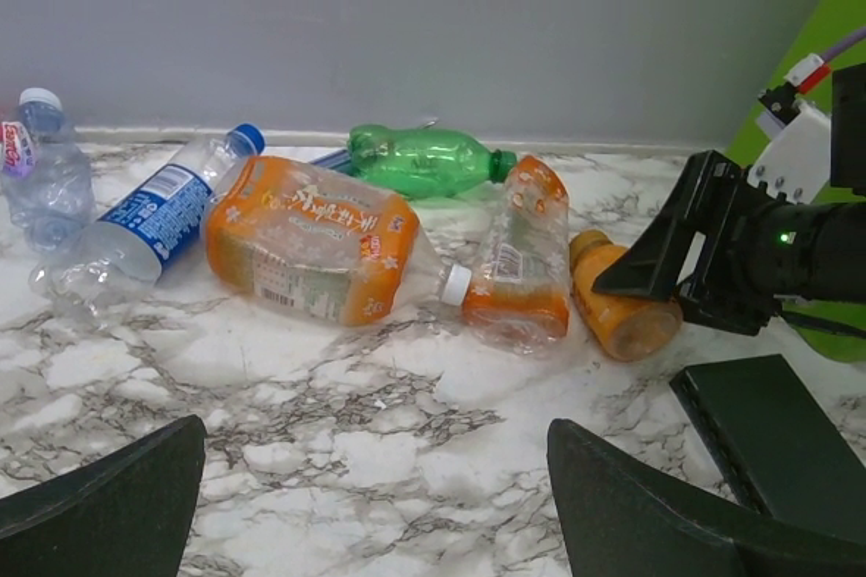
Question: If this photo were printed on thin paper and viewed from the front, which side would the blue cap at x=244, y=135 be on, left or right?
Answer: left

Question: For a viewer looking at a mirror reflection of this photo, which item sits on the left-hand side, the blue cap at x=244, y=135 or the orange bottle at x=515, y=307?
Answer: the orange bottle

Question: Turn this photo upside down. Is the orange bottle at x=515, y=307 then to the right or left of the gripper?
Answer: left

